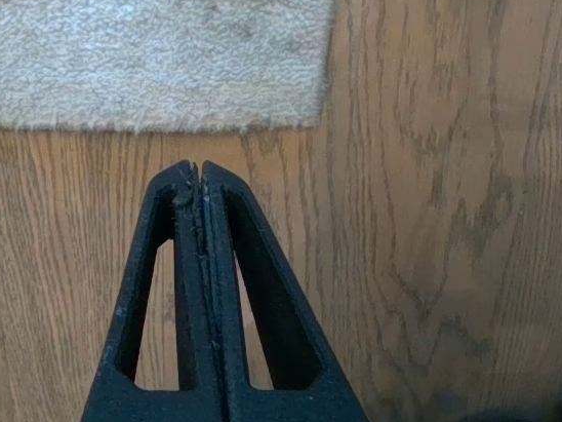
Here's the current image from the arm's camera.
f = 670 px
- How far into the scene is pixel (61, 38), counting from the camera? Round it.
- 40 cm.
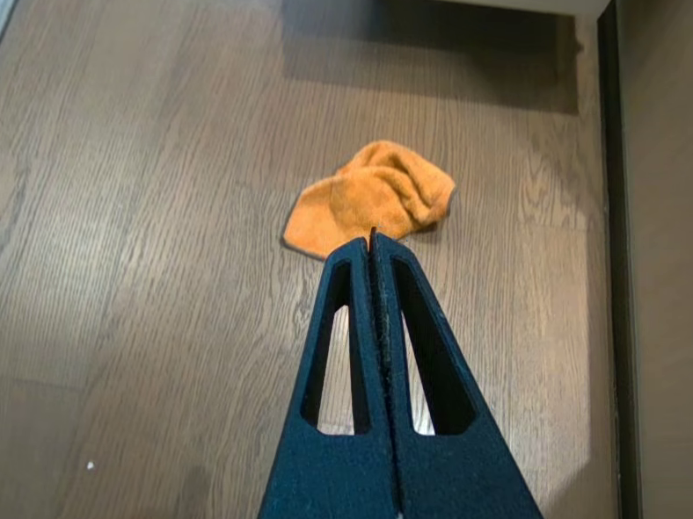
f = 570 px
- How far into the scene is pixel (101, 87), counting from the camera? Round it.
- 80 cm.
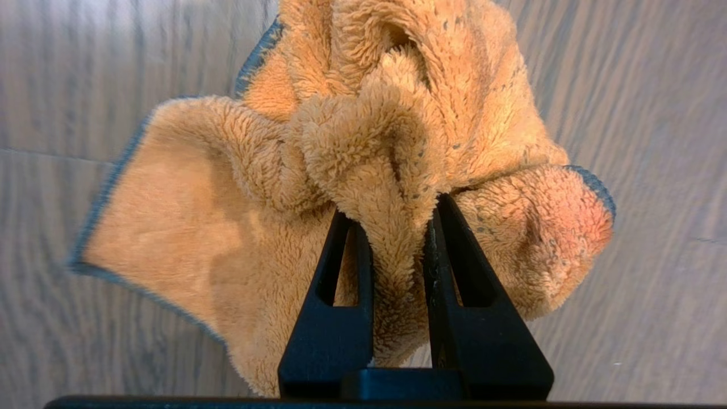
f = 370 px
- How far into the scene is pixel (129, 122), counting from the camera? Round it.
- 14 cm.
